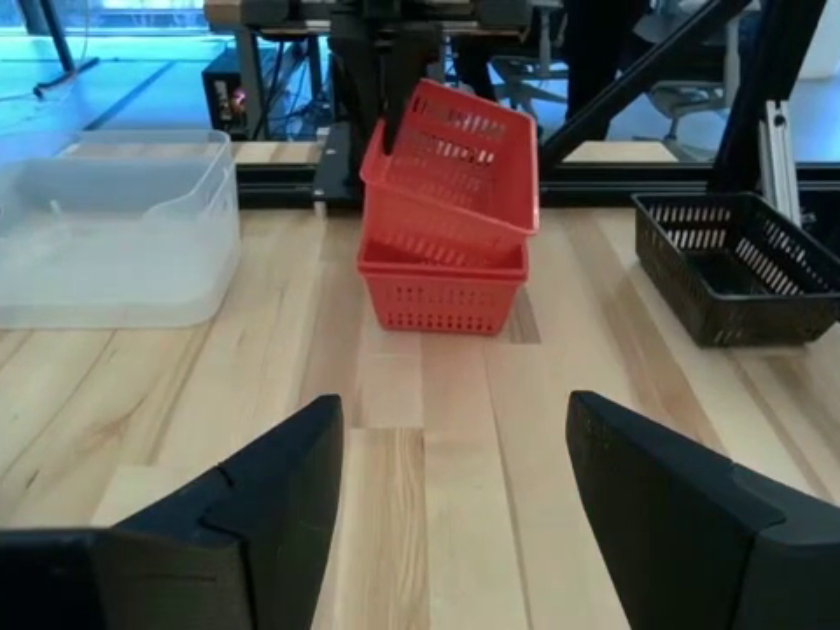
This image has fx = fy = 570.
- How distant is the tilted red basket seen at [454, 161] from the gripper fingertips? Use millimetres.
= 375
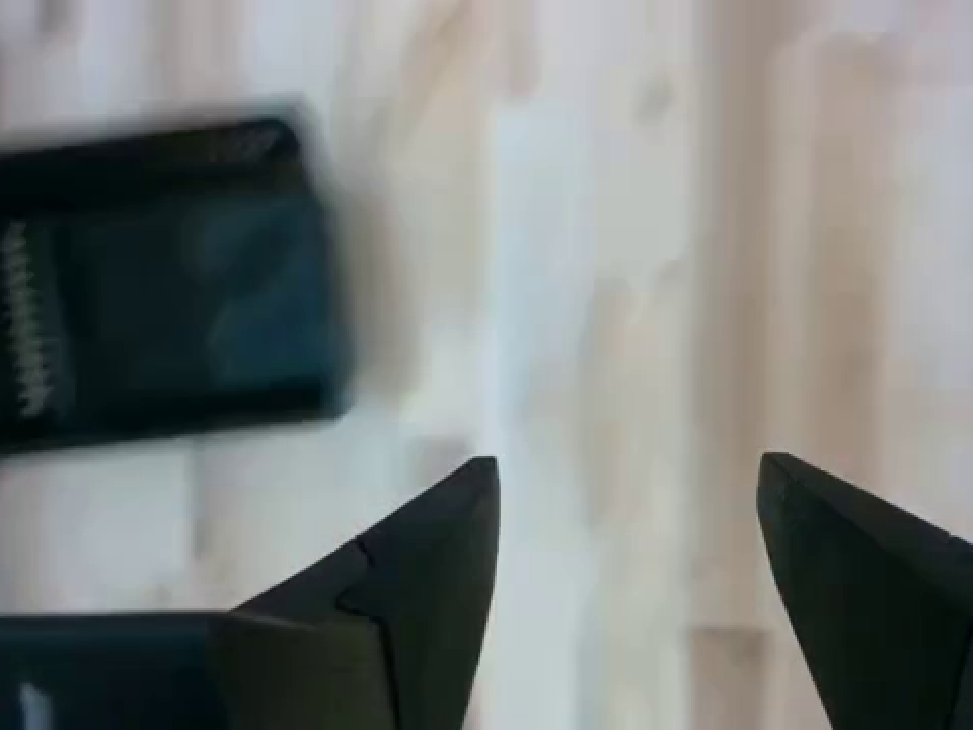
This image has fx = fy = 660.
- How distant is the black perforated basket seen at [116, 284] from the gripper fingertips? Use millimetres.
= 274
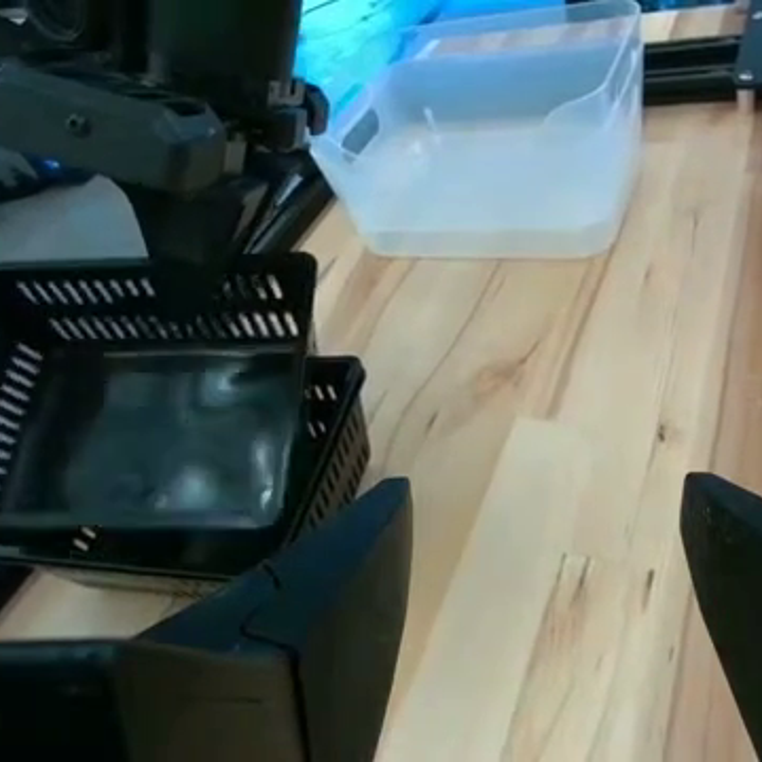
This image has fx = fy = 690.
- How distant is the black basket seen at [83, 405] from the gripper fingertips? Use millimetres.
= 300
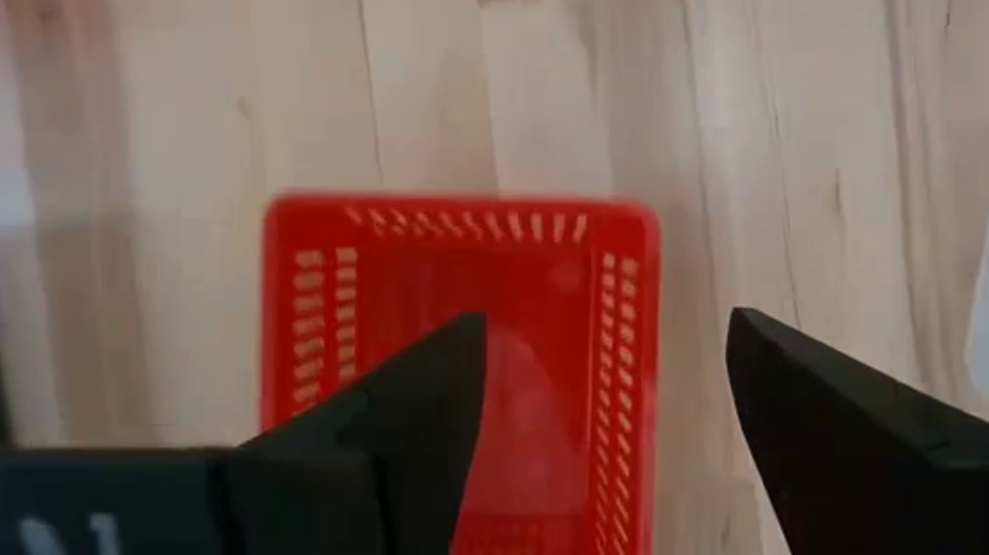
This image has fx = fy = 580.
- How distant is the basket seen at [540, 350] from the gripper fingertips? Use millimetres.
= 112
